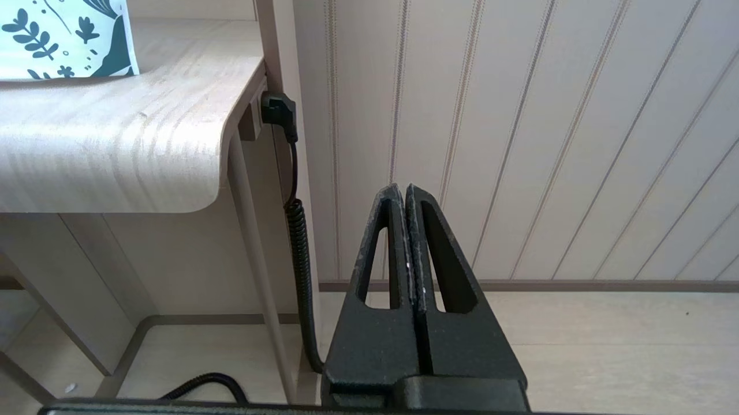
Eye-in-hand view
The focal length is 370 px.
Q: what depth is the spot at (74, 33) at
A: 13.5 inches
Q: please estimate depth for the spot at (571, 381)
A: 33.8 inches
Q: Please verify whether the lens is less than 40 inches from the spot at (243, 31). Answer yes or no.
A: yes
